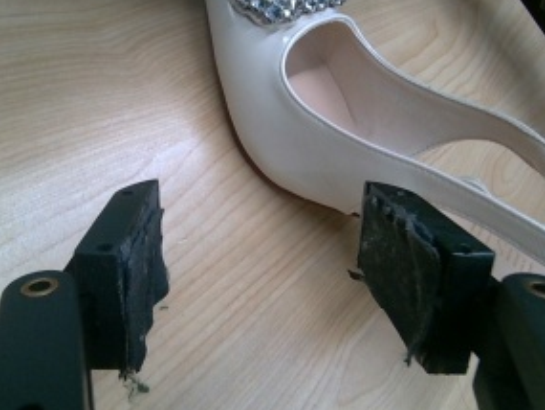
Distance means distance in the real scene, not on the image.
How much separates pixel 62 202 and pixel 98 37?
3.09 inches

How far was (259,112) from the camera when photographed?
17.9 centimetres

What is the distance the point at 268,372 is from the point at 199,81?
5.26 inches

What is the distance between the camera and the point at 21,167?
0.451 feet

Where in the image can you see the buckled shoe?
(312,100)

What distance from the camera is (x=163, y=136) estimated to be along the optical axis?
0.175 meters

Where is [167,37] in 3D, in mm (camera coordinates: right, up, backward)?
(-51, 80, -194)

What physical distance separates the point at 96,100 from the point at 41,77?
22mm

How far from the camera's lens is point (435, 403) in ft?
0.696

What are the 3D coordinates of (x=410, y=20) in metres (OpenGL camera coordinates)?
(0.104, 0.142, -0.333)

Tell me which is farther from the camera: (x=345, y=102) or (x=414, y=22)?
(x=414, y=22)

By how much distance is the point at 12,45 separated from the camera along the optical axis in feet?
0.491

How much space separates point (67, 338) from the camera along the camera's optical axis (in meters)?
0.055

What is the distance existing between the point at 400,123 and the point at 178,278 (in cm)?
12.8

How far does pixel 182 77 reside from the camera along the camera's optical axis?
191 millimetres

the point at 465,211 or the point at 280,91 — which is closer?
the point at 465,211

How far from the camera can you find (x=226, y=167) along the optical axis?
7.42 inches

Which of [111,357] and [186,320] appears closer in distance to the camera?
[111,357]
